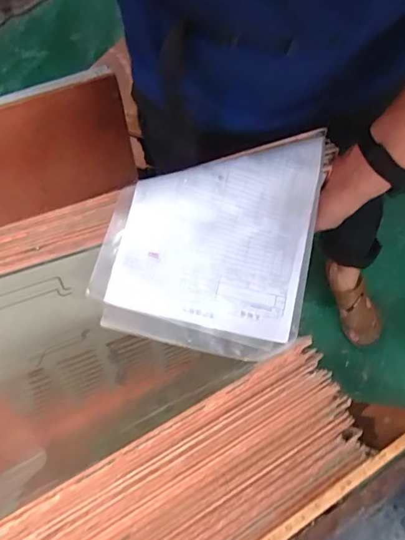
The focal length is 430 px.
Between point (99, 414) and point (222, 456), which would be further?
point (99, 414)

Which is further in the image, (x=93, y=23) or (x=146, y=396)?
(x=93, y=23)

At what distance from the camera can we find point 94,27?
235.4cm

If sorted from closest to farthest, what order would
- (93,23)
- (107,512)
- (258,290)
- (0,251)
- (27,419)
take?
(107,512) → (0,251) → (258,290) → (27,419) → (93,23)

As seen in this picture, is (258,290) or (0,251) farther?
(258,290)

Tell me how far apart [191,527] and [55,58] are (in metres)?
2.41

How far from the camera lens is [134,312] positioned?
18.75 inches

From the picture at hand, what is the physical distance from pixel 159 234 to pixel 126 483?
0.801 feet

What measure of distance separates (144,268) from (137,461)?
19.3 cm

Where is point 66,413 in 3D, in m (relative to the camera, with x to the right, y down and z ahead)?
(-0.250, 0.265, 0.795)

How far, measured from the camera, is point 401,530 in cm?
19.8

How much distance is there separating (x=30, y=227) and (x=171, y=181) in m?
0.16

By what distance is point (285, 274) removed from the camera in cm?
50.0

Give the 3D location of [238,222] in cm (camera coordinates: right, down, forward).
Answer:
(4.2, -5.5, 49.9)

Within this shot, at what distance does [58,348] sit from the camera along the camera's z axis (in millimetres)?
597

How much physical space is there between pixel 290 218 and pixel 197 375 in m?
0.43

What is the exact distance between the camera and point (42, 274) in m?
0.47

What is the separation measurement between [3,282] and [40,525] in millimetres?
230

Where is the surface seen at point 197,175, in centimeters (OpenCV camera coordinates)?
(-0.5, -10.5, 48.1)

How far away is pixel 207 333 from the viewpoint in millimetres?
486

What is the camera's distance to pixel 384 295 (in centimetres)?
129.7

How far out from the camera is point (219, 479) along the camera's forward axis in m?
0.38

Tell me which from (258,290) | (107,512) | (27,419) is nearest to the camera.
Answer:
(107,512)
